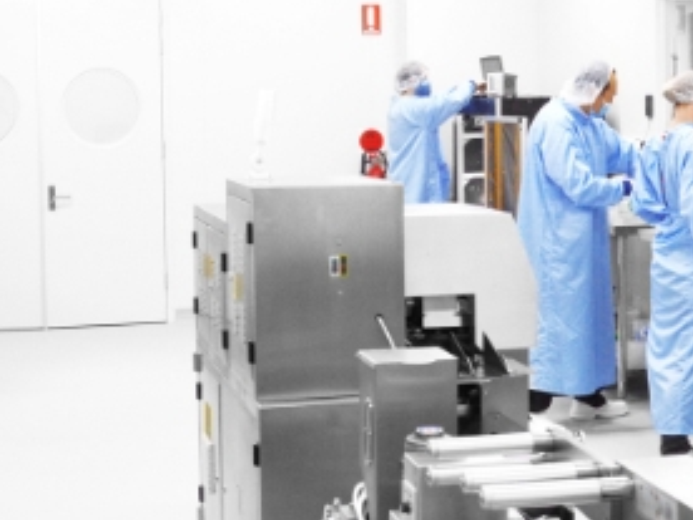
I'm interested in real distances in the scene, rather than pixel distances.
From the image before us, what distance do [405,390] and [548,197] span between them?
303 centimetres

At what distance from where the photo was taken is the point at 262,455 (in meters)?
2.69

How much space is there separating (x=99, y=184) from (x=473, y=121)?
7.35 feet

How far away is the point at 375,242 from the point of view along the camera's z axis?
8.73 ft

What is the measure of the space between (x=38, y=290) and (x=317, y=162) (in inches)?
72.2

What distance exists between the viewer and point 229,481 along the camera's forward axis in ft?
10.1

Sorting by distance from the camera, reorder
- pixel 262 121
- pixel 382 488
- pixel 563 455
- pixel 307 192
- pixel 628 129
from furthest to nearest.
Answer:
1. pixel 628 129
2. pixel 262 121
3. pixel 307 192
4. pixel 382 488
5. pixel 563 455

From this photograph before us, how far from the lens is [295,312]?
2.67 meters

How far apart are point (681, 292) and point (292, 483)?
6.59ft

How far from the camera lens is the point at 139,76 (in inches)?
284

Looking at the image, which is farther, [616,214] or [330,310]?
[616,214]

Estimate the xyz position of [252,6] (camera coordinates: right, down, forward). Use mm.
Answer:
(-571, -1538, 7319)

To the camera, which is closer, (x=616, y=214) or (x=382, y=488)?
(x=382, y=488)

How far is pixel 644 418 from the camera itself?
16.9 ft

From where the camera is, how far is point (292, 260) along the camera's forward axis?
8.66 ft

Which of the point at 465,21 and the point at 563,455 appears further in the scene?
the point at 465,21

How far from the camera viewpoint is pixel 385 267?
2670 millimetres

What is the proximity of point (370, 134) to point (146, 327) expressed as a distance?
5.72ft

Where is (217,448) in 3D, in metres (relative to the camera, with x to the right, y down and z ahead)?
(-0.34, 0.49, 3.26)

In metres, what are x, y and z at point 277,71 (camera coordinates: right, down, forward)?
(-0.42, -1.15, 7.40)

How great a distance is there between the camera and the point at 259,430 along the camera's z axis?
2.68 meters

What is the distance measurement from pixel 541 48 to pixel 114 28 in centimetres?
257

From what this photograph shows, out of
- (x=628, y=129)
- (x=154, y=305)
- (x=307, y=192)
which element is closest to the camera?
(x=307, y=192)
